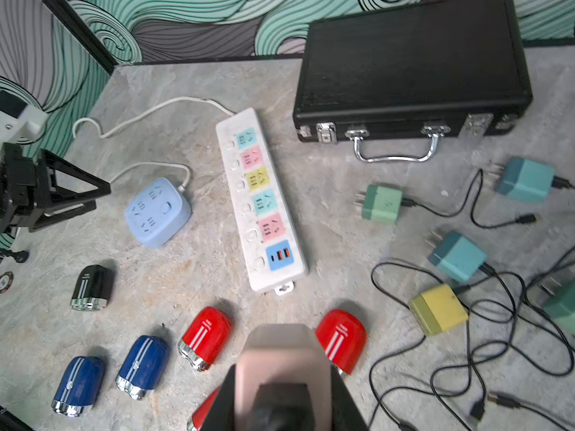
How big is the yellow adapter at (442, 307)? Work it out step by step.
True span ≈ 5.0 cm
Opposite edges: (419, 322), (458, 298)
Span in pixels = √((458 − 419)² + (322 − 298)²) = 46 px
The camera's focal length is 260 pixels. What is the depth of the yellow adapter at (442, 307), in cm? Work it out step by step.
Depth = focal length × true span ÷ span in pixels = 260 × 5.0 ÷ 46 = 28.3 cm
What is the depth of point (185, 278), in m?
0.412
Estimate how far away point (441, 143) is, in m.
0.392
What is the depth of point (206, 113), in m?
0.542
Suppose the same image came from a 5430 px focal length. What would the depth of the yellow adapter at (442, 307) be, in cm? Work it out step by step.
Depth = focal length × true span ÷ span in pixels = 5430 × 5.0 ÷ 46 = 590.2 cm
